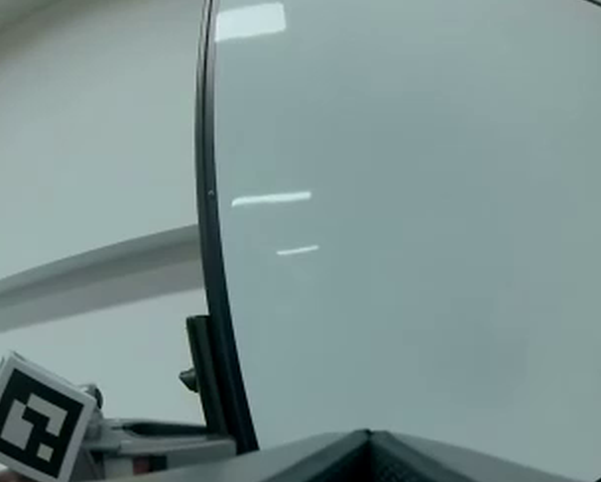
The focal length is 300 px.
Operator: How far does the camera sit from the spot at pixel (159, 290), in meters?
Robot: 0.994
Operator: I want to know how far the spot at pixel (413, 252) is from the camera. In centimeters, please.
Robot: 26.5
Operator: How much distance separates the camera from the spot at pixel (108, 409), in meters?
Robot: 0.868
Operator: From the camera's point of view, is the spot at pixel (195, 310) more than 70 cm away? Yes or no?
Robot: Yes
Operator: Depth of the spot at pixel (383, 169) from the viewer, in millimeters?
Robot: 282
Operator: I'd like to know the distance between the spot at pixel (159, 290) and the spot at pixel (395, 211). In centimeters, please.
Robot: 93.5
